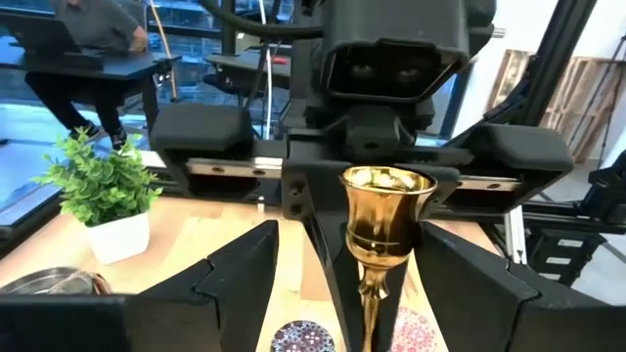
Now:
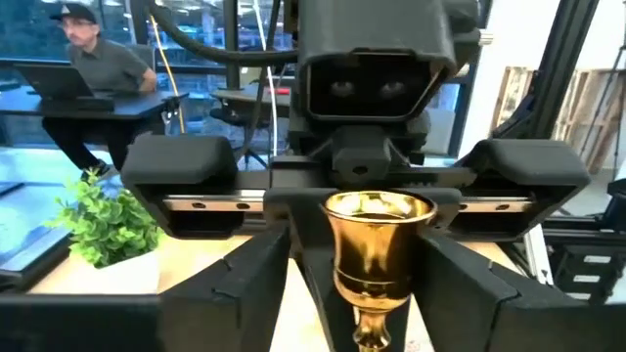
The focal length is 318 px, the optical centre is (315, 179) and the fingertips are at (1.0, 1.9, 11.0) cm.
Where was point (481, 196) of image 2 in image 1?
[476, 175]
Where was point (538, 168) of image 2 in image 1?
[530, 154]
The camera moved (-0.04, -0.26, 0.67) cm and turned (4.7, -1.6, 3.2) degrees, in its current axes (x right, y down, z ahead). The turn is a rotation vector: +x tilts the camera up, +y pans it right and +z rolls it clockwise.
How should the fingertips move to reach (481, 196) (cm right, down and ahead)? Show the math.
In image 1: (476, 175)
Lens distortion: small
Without the rotation = (476, 175) rotated by (-4.7, 1.6, -3.2) degrees = (488, 192)
Parallax in x = 488 - 481 = 7 px, too small to triangulate
Depth by eye ~ 14.3 cm
Right of the camera = (x - centre x) * depth / focal length = (481 - 315) * 14.3 / 318 = 7.5 cm
Down from the camera = (y - centre y) * depth / focal length = (196 - 179) * 14.3 / 318 = 0.8 cm
Offset = (right, down, depth) - fingertips = (7.5, 0.8, 14.3) - (1.0, 1.9, 11.0) = (6.5, -1.1, 3.3) cm
Would the fingertips close on that exact spot? no
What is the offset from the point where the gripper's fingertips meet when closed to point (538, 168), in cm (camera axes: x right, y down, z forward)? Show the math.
In image 1: (530, 154)
Lens distortion: too large to triangulate
Depth by eye ~ 12.7 cm
Right of the camera = (x - centre x) * depth / focal length = (538 - 315) * 12.7 / 318 = 8.9 cm
Down from the camera = (y - centre y) * depth / focal length = (168 - 179) * 12.7 / 318 = -0.4 cm
Offset = (right, down, depth) - fingertips = (8.9, -0.4, 12.7) - (1.0, 1.9, 11.0) = (7.9, -2.3, 1.7) cm
Would the fingertips close on that exact spot? no
